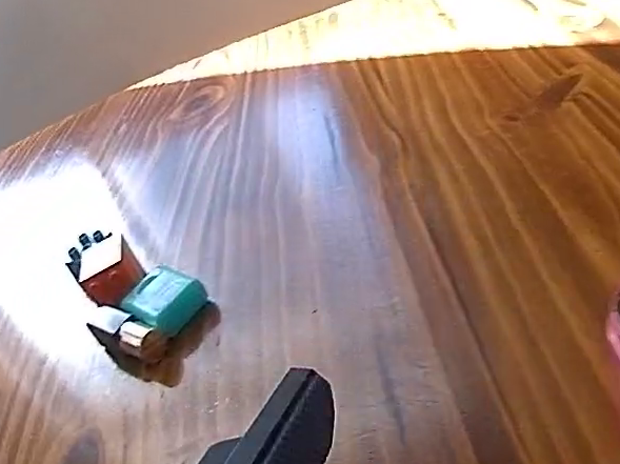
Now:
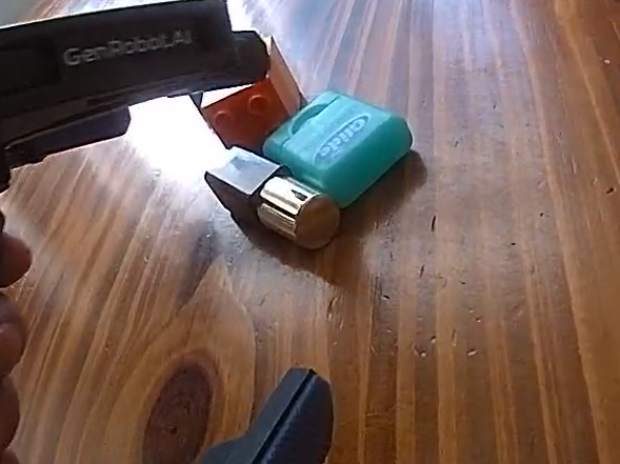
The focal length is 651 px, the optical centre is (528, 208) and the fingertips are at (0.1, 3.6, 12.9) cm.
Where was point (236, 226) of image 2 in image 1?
[106, 355]
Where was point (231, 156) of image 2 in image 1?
[101, 311]
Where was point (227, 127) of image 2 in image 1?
[99, 293]
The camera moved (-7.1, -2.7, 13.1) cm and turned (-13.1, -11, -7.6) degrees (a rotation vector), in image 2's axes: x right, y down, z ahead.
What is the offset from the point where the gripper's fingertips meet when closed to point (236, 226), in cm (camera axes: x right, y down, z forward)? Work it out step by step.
Match in image 1: (106, 355)
Lens distortion: too large to triangulate
Depth by eye ~ 22.3 cm
Right of the camera ~ -10.8 cm
Down from the camera ~ 0.7 cm
From the fingertips = (right, down, depth) - fingertips = (-10.8, 0.7, 22.3) - (0.1, 3.6, 12.9) = (-10.9, -2.9, 9.4) cm
If I closed now, would that point be between the fingertips? no
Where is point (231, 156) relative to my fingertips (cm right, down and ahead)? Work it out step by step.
Match in image 1: (101, 311)
Lens distortion: too large to triangulate
Depth by eye ~ 21.9 cm
Right of the camera ~ -10.8 cm
Down from the camera ~ -1.9 cm
From the fingertips = (right, down, depth) - fingertips = (-10.8, -1.9, 21.9) - (0.1, 3.6, 12.9) = (-10.9, -5.5, 9.0) cm
If I closed now, would that point be between the fingertips? no
